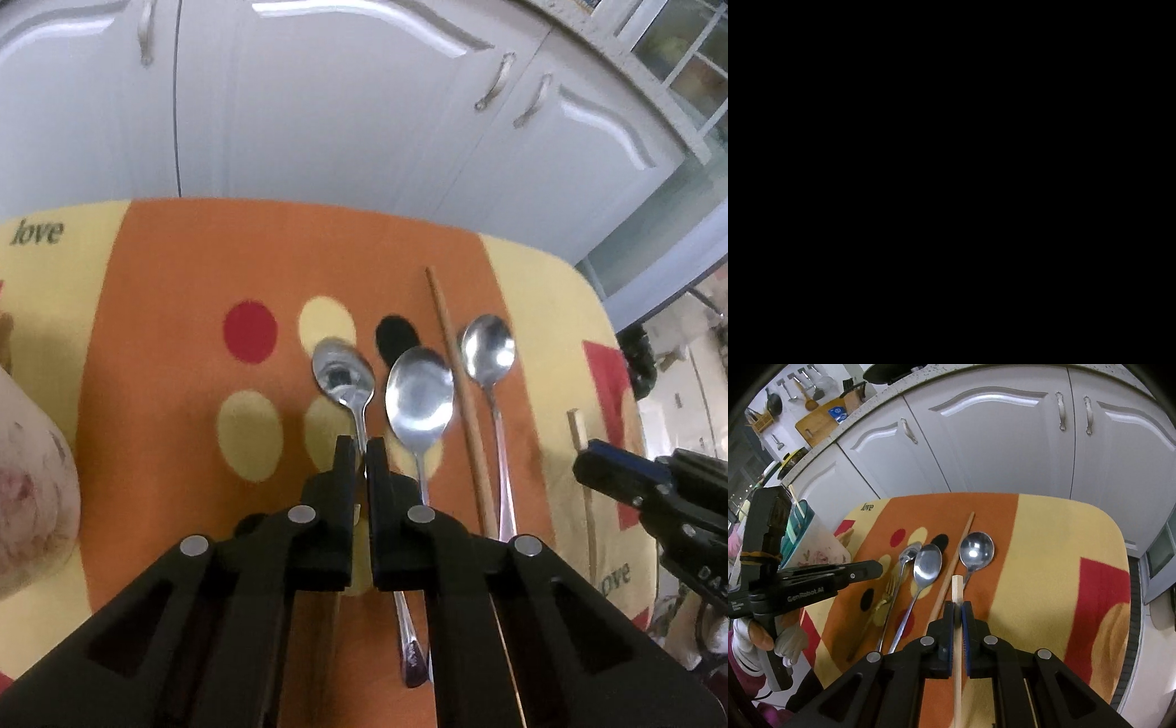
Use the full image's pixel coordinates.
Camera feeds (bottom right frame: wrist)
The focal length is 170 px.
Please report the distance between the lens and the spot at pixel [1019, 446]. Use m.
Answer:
0.368 metres
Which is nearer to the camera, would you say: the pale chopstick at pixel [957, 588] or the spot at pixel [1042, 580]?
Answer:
The pale chopstick at pixel [957, 588]
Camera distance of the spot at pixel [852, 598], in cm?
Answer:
23.3 centimetres
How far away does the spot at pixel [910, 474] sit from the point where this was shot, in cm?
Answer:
62.9 centimetres
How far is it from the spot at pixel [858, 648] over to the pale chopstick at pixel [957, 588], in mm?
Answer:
170 millimetres
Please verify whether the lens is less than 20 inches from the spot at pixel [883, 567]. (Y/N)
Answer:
Y
